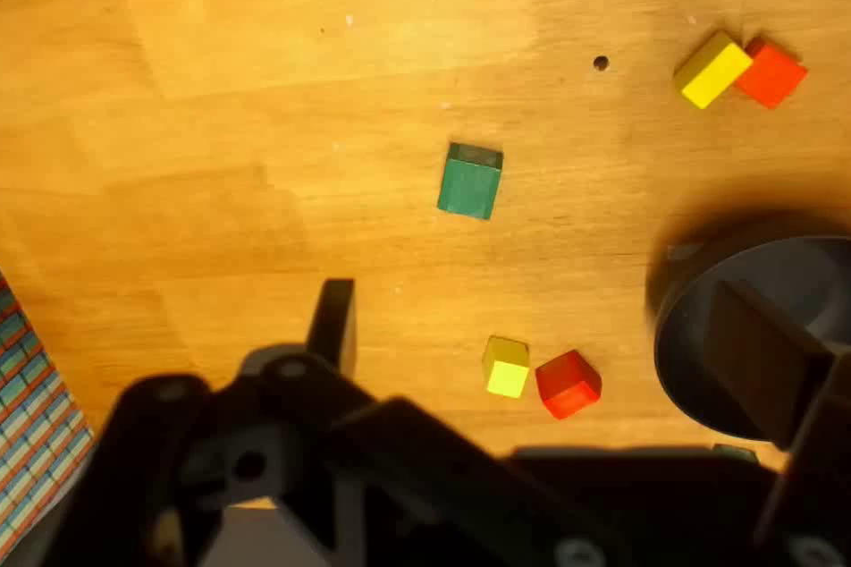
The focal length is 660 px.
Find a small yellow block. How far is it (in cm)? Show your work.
Location: (717, 64)
Opposite edges: (694, 53), (727, 87)
Size in pixels = √((727 − 694)² + (87 − 53)²) = 47 px
True size ≈ 2.8 cm
Depth = focal length × true size / size in pixels = 660 × 2.8 / 47 = 39.3 cm
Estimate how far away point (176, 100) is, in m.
0.468
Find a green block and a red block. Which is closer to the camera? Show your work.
Green block: pixel (471, 179), depth ≈ 43.4 cm
Red block: pixel (566, 376), depth ≈ 51.9 cm
Compare the depths: 43.4 < 51.9
Answer: green block
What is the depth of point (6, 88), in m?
0.484
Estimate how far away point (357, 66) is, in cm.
43.5
